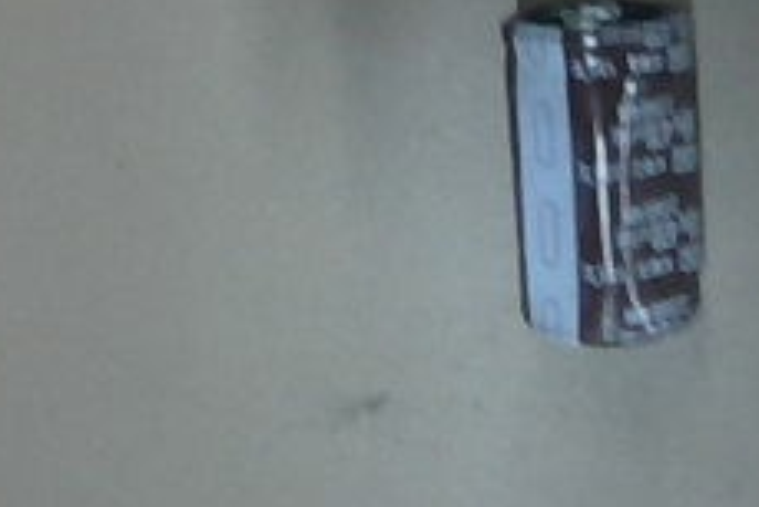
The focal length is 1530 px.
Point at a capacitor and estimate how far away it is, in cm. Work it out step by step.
Location: (604, 173)
Edge pixels: (515, 175), (701, 168)
Size in pixels = √((701 − 515)² + (175 − 168)²) = 186 px
Physical size ≈ 3.0 cm
Distance = focal length × physical size / size in pixels = 1530 × 3.0 / 186 = 24.7 cm
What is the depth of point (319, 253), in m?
0.28
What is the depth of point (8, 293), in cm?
30.1
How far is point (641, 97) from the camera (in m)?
0.24
